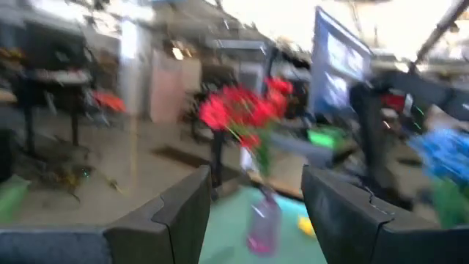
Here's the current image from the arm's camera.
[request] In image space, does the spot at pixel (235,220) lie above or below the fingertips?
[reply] below
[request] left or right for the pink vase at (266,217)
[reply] right
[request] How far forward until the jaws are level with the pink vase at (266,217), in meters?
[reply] 0.289m
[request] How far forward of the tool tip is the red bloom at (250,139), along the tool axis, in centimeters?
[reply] 26.0cm
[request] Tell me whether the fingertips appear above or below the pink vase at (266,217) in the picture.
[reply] above
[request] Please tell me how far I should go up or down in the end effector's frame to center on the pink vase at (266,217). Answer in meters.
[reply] 0.260m down
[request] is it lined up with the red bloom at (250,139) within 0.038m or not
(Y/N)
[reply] N
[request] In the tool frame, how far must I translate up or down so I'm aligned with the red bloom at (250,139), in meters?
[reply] 0.083m down
